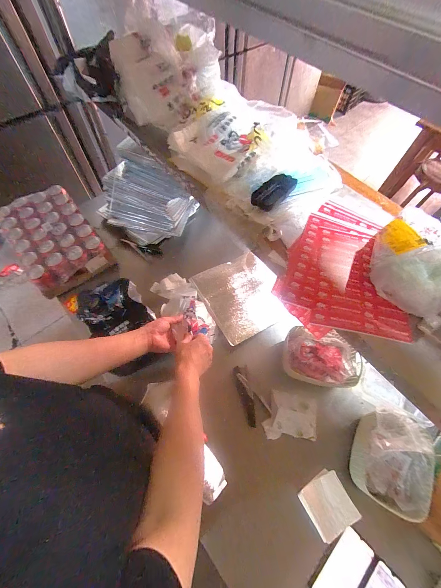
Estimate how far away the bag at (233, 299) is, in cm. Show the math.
Edges: (224, 263), (262, 331)
Actual size ≈ 28.2 cm
Size in the image = √((262 − 224)² + (331 − 263)²) = 78 px
Focal length ≈ 240 px
Distance = focal length × actual size / size in the image = 240 × 28.2 / 78 = 86.8 cm
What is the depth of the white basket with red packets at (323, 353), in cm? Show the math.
Edges: (282, 357), (361, 357)
Actual size ≈ 23.7 cm
Size in the image = 361 − 282 = 79 px
Distance = focal length × actual size / size in the image = 240 × 23.7 / 79 = 72.0 cm
